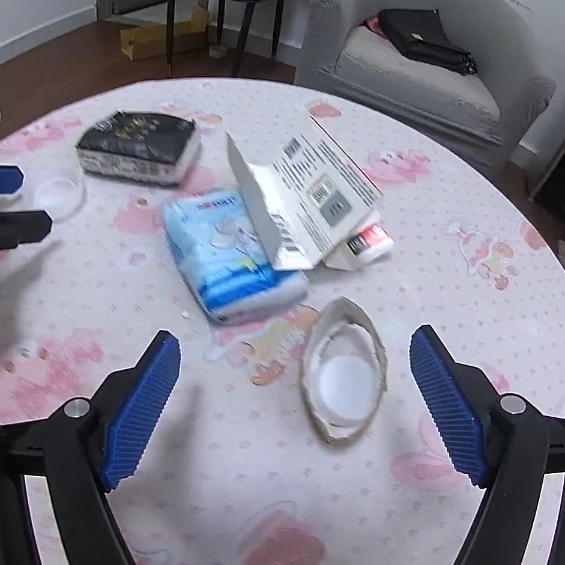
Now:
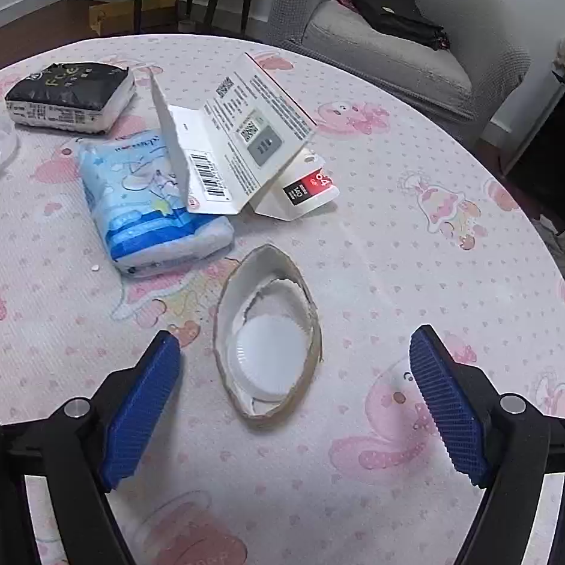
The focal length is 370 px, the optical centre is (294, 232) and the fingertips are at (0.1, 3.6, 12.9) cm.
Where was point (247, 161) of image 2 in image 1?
[319, 221]
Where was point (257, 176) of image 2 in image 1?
[329, 235]
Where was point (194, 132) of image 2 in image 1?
[267, 191]
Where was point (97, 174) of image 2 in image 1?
[185, 231]
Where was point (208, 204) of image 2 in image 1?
[288, 260]
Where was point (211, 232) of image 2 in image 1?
[290, 283]
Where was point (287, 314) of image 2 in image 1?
[355, 353]
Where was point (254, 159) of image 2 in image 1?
[326, 220]
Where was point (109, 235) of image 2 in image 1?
[203, 289]
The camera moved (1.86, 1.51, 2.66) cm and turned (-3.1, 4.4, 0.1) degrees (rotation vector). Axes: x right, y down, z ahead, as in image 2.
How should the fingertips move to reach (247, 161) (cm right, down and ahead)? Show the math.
Match in image 1: (319, 221)
Lens distortion: small
Without the rotation = (319, 221) rotated by (3.1, -4.4, -0.1) degrees = (291, 201)
Parallax in x = 291 - 247 = 44 px
Pixels from centre = 291 - 294 = -3 px
Depth = (focal length * move right - pixels from centre * move ahead) / parallax = (370 * 1.86 - (-3) * 2.66) / 44 = (688.2 - (-7.98)) / 44 = 696.18 / 44 = 15.8 cm
Right of the camera = (x - centre x) * depth / focal length = (247 - 294) * 15.8 / 370 = -2.0 cm
Down from the camera = (y - centre y) * depth / focal length = (161 - 232) * 15.8 / 370 = -3.0 cm
From the fingertips = (right, down, depth) - fingertips = (-2.0, -3.0, 15.8) - (0.1, 3.6, 12.9) = (-2.1, -6.6, 2.9) cm
Between the fingers? no
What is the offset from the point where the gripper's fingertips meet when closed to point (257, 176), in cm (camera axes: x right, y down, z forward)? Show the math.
Match in image 1: (329, 235)
Lens distortion: small
Without the rotation = (329, 235) rotated by (3.1, -4.4, -0.1) degrees = (300, 215)
Parallax in x = 300 - 257 = 43 px
Pixels from centre = 300 - 294 = 6 px
Depth = (focal length * move right - pixels from centre * move ahead) / parallax = (370 * 1.86 - 6 * 2.66) / 43 = (688.2 - 15.96) / 43 = 672.24 / 43 = 15.6 cm
Right of the camera = (x - centre x) * depth / focal length = (257 - 294) * 15.6 / 370 = -1.6 cm
Down from the camera = (y - centre y) * depth / focal length = (176 - 232) * 15.6 / 370 = -2.4 cm
From the fingertips = (right, down, depth) - fingertips = (-1.6, -2.4, 15.6) - (0.1, 3.6, 12.9) = (-1.7, -6.0, 2.7) cm
Between the fingers? no
